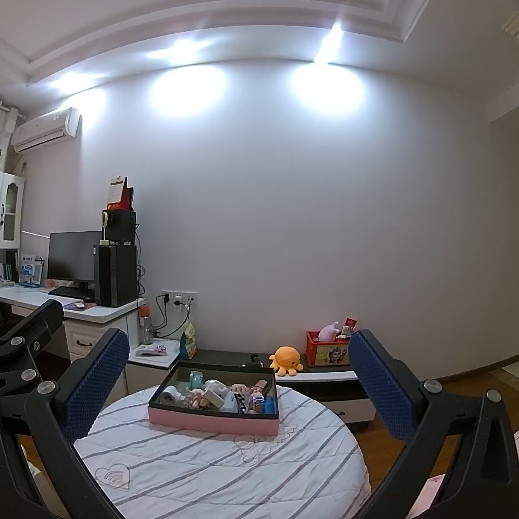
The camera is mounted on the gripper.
How far does the orange plush @ column 287, row 360 sit from the white striped cloth @ column 216, row 464? Round it.
Roughly 105 cm in a straight line.
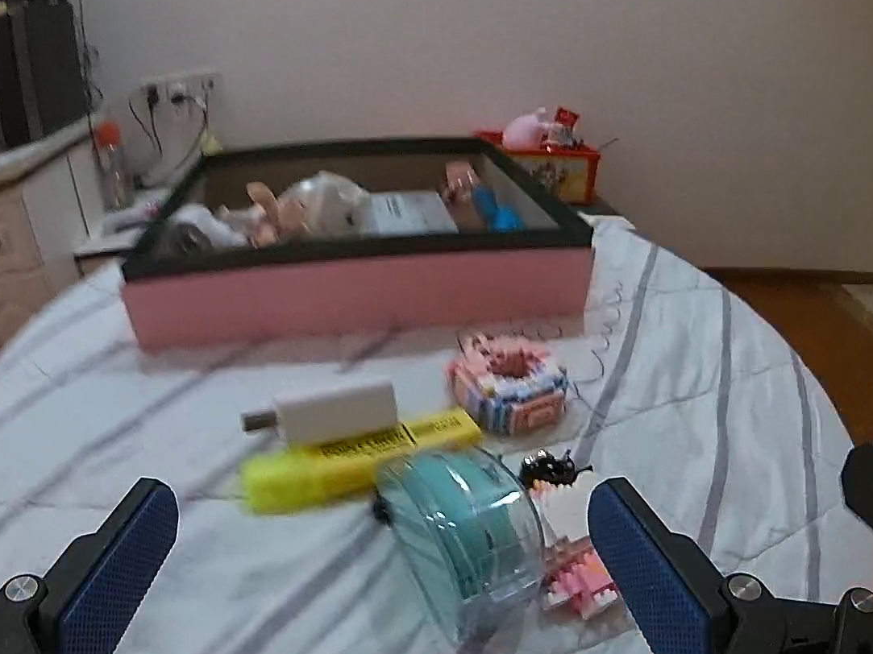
How far does the white charger @ column 329, row 413 sit from the yellow marker @ column 345, row 461? Round it.
Roughly 2 cm in a straight line.
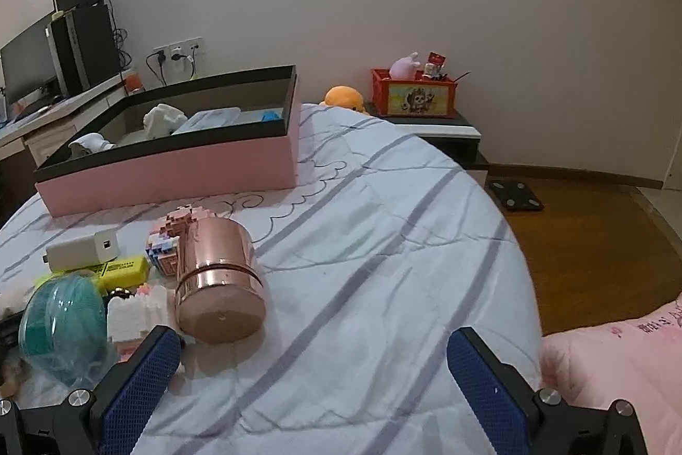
How far does the red box @ column 416, row 96 sit from the rose-gold cup @ column 219, row 283? Round it.
Roughly 122 cm in a straight line.
